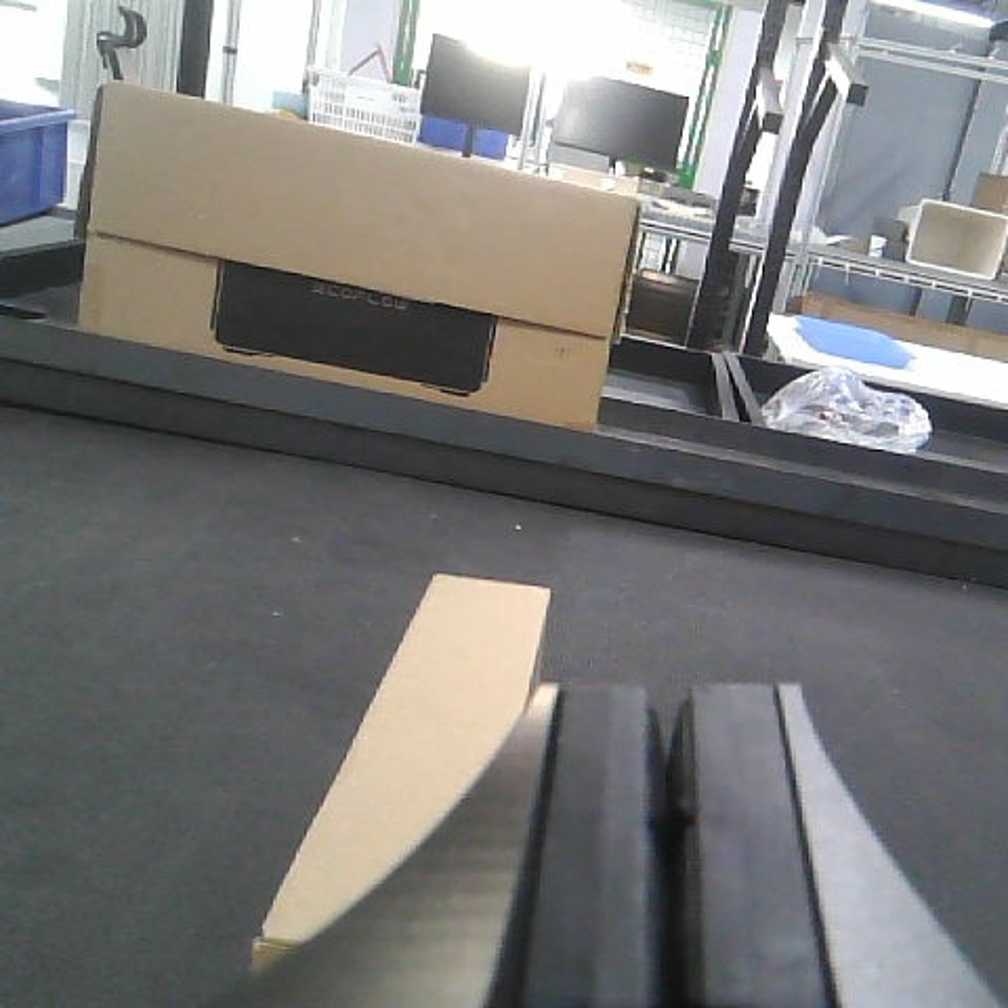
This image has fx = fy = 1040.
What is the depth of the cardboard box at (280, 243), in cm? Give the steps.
Real size ≈ 47.5 cm
Edges: (87, 203), (621, 314)
Size in pixels = √((621 - 87)² + (314 - 203)²) = 545 px
Distance from the camera = focal length · real size / size in pixels = 1040 · 47.5 / 545 = 90.6 cm
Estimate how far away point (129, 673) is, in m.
0.614
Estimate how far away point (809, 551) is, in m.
1.030
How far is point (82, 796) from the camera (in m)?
0.513
